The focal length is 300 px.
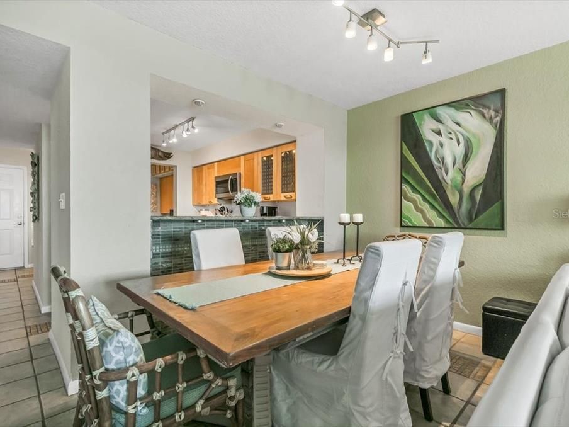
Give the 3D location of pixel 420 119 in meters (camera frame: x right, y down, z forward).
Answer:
(1.46, -1.01, 3.22)

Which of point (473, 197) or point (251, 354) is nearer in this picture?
point (251, 354)

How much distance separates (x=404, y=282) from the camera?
1.32m

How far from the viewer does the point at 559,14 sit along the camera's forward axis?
2.06m

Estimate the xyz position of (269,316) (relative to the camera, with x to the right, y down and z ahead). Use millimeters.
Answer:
(-62, 412, 1188)

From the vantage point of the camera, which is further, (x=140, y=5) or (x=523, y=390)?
(x=140, y=5)

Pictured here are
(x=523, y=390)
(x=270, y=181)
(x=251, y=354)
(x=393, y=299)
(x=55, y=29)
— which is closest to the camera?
(x=523, y=390)

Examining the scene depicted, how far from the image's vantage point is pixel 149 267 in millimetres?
2190

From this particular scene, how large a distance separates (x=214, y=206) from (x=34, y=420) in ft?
15.0

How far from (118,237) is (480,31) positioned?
305cm

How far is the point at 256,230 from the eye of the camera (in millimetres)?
3077

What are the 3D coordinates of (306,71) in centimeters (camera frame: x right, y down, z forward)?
(21, -137, 287)

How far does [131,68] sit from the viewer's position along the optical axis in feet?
6.90

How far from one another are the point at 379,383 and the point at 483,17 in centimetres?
246

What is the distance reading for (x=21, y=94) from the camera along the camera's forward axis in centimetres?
258

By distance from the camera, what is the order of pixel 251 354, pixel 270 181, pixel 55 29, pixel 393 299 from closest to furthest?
pixel 251 354 < pixel 393 299 < pixel 55 29 < pixel 270 181

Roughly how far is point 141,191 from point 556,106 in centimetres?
336

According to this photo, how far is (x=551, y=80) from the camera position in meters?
2.48

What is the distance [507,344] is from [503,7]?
7.71ft

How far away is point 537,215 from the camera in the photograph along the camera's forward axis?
2543 millimetres

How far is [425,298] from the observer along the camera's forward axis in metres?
1.60

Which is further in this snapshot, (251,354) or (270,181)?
(270,181)

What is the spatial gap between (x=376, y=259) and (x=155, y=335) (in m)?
1.32
